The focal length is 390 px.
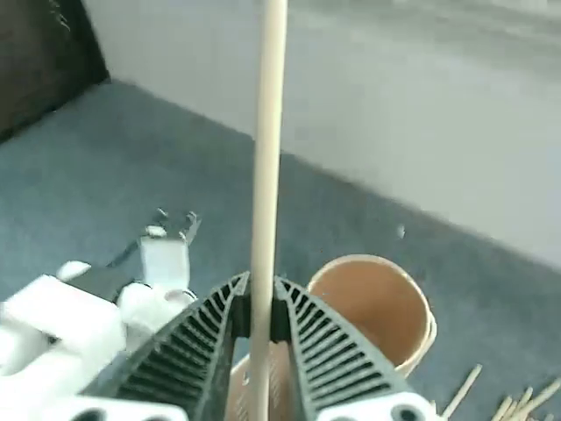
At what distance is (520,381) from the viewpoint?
1.307 ft

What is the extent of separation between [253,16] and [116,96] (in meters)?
0.42

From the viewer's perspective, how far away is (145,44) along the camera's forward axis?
64.2 cm

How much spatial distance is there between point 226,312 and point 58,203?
1.863 ft

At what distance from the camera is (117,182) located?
1.995 ft

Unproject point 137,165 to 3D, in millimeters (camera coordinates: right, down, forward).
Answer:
(-247, -74, 638)

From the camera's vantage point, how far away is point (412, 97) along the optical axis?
438 mm

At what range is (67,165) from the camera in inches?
25.02

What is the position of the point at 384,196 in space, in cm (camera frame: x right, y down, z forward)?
(13.3, -2.1, 55.7)

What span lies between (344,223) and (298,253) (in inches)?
3.32

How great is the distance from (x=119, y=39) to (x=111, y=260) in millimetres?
395

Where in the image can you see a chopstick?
(267, 132)

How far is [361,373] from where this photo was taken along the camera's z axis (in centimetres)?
8.6

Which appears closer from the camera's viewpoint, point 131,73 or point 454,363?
point 454,363

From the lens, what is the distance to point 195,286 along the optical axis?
0.47 m

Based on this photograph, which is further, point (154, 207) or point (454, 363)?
point (154, 207)

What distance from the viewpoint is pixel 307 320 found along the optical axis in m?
0.10

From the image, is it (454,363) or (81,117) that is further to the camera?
(81,117)
